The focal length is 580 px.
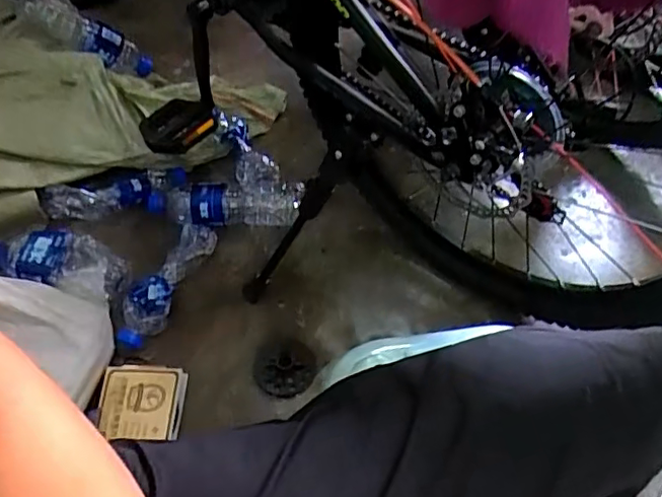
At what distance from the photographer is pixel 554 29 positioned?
0.404 metres

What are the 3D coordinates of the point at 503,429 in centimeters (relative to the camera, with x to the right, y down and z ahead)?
(11.1, 11.7, 37.5)

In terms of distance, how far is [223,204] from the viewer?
85.6 centimetres

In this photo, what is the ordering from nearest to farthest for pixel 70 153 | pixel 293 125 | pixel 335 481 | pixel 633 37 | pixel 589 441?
pixel 335 481, pixel 589 441, pixel 633 37, pixel 70 153, pixel 293 125

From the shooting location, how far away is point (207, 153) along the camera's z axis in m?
0.929

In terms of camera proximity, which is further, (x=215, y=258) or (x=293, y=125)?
(x=293, y=125)

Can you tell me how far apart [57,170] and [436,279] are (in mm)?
576

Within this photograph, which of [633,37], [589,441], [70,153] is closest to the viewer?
[589,441]

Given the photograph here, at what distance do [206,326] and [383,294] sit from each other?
248 millimetres

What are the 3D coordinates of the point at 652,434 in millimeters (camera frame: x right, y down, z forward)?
(232, 134, 420)

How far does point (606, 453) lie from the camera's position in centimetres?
40.9

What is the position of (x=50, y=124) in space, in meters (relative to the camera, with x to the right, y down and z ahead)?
(-0.432, -0.191, 0.894)

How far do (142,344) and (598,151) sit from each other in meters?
0.762

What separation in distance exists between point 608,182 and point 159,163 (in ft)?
2.394

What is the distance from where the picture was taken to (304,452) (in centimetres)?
34.5

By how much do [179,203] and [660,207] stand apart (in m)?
0.750

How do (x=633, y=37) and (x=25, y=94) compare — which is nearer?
(x=633, y=37)

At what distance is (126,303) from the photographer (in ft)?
2.499

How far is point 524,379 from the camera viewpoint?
0.406m

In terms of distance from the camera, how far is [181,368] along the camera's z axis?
28.57 inches

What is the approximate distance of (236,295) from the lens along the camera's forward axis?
2.615 feet

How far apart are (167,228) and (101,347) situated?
0.693 ft

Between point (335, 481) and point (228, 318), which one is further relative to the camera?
point (228, 318)
